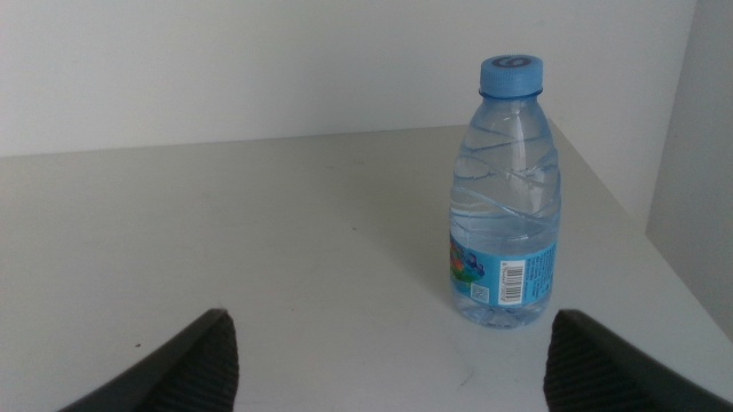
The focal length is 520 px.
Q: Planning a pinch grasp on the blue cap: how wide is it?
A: 32 millimeters
